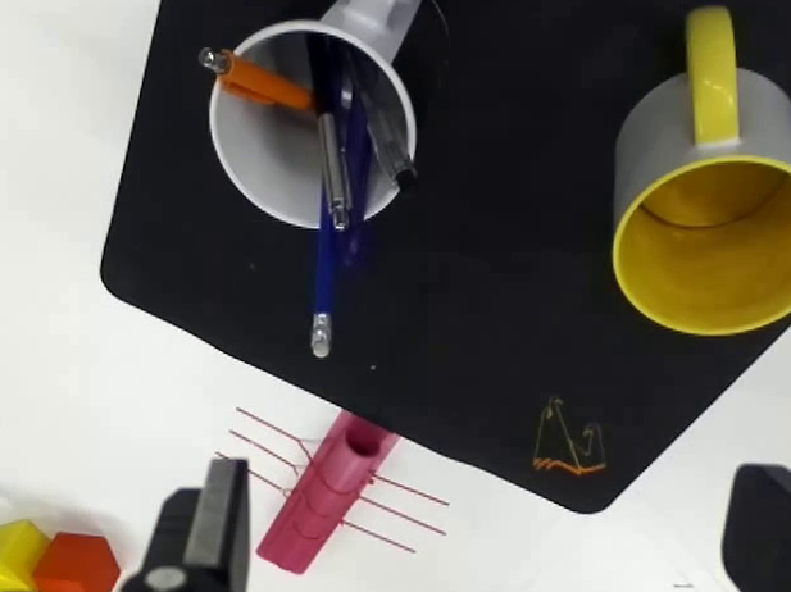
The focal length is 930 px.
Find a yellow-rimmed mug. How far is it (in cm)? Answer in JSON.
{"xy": [727, 221], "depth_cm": 44.6}
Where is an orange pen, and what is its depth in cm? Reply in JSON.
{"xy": [249, 80], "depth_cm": 37.9}
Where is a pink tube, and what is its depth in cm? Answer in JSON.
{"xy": [357, 445], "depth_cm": 62.4}
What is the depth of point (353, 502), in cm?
68.2
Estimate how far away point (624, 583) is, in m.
0.66
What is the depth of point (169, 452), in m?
0.70
